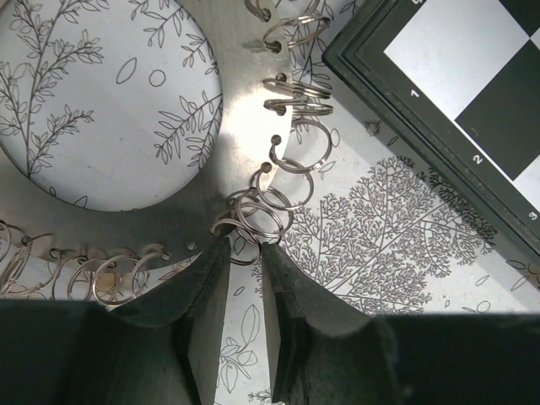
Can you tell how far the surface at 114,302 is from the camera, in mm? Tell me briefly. The estimated depth of the surface at 114,302 from the camera is 154mm.
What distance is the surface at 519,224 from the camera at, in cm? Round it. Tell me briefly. The camera is separated from the surface at 519,224 by 15cm.
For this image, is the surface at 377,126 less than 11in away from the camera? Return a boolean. true
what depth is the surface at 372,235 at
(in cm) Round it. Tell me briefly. In camera coordinates, the surface at 372,235 has a depth of 16cm.
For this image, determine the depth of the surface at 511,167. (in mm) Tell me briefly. The range from the camera to the surface at 511,167 is 140mm.
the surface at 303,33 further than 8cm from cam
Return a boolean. true
